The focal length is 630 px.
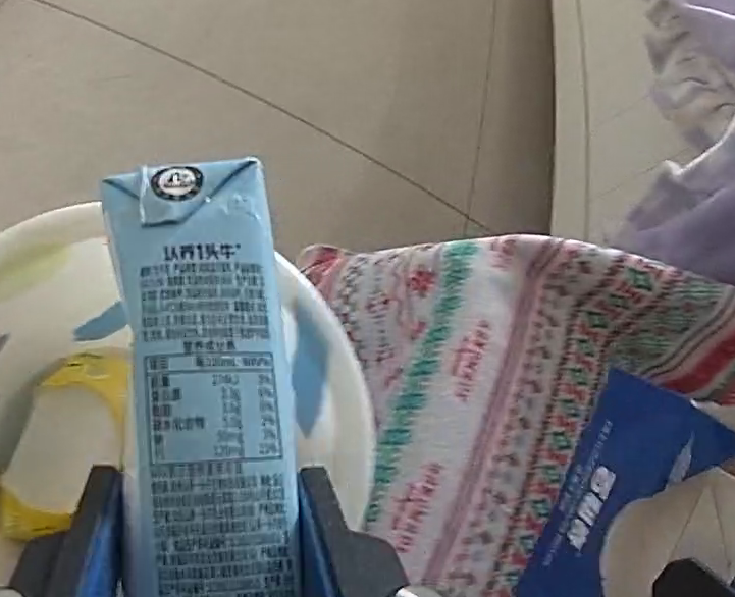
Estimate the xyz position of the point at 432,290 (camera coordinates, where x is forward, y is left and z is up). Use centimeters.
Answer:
(30.8, -3.2, 0.4)

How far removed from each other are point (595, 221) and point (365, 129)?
29.0cm

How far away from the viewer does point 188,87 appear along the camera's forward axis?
636 mm

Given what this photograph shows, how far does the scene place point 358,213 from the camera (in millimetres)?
694

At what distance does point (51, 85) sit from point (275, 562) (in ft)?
2.006

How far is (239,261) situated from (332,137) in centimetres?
62.1

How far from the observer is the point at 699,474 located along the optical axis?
201mm

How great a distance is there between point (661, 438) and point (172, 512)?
0.192m

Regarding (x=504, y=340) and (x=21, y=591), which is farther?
(x=504, y=340)

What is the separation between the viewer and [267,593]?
0.321 ft

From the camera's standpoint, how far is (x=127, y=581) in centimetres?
9.7

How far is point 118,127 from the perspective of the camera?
0.582 meters

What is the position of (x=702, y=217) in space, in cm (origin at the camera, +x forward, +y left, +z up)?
(32.2, -19.6, 4.8)

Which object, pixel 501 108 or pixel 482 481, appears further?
pixel 501 108

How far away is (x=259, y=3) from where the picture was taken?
0.726m

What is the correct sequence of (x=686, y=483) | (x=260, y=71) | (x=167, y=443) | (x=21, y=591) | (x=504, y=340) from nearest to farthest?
(x=21, y=591) < (x=167, y=443) < (x=686, y=483) < (x=504, y=340) < (x=260, y=71)

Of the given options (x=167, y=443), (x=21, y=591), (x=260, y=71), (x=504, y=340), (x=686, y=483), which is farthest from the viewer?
(x=260, y=71)

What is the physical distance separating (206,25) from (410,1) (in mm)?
345

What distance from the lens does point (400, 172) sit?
74.3 centimetres

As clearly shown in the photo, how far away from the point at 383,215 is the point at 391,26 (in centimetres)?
31.0

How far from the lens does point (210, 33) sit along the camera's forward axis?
674mm

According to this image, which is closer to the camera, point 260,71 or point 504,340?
point 504,340

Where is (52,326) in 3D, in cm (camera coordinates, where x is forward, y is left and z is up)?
(25.5, 14.0, -1.2)
